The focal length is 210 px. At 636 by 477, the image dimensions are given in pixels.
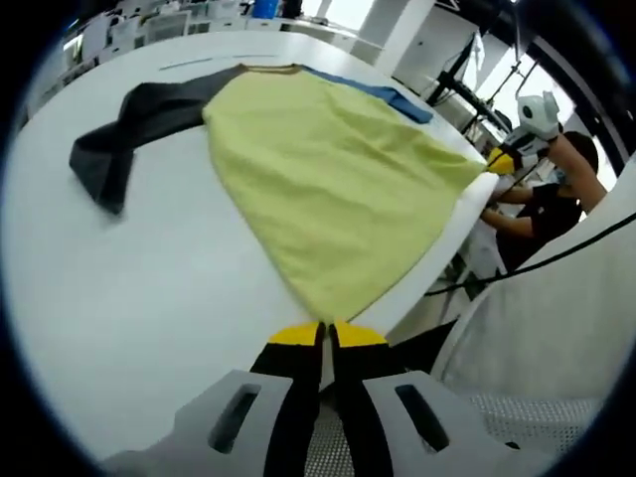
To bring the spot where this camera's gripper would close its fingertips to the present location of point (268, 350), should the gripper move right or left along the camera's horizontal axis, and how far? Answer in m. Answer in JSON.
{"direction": "left", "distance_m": 0.023}

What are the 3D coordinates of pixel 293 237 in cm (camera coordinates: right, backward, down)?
(-2.2, -14.3, 0.2)

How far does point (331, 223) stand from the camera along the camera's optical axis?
158 millimetres

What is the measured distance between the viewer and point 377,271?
0.153 m

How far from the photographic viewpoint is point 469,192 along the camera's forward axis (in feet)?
0.969

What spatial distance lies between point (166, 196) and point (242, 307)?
0.107 metres

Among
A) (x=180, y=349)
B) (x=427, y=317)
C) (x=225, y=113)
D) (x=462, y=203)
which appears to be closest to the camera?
(x=180, y=349)

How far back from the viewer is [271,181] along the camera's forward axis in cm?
16.1

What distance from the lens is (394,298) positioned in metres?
0.150

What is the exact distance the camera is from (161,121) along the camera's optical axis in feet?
0.514

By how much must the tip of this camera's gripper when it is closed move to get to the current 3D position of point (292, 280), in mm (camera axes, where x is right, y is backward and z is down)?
(-19, -8, -20)

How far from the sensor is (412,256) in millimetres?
175

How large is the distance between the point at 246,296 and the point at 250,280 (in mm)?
11

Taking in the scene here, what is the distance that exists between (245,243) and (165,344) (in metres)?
0.087

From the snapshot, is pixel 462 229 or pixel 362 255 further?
pixel 462 229

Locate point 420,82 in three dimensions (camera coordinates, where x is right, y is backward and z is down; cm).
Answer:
(206.6, -339.1, -328.6)

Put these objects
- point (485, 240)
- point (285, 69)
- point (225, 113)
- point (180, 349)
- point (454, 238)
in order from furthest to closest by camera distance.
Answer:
point (485, 240) > point (285, 69) > point (454, 238) > point (225, 113) > point (180, 349)

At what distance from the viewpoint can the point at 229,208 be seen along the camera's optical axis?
5.62 inches

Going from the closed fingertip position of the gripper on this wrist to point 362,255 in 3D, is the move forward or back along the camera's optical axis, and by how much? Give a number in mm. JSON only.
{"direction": "forward", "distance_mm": 31}

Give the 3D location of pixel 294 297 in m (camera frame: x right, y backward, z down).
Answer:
(-0.020, -0.127, 0.040)

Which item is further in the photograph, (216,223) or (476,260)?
(476,260)

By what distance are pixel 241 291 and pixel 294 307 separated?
1.34 inches

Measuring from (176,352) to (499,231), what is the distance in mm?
941

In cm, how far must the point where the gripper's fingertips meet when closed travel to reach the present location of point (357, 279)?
3.7

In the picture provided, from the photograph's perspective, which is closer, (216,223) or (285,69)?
(216,223)

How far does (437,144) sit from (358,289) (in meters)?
0.258

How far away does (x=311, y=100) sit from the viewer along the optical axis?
26.2 centimetres
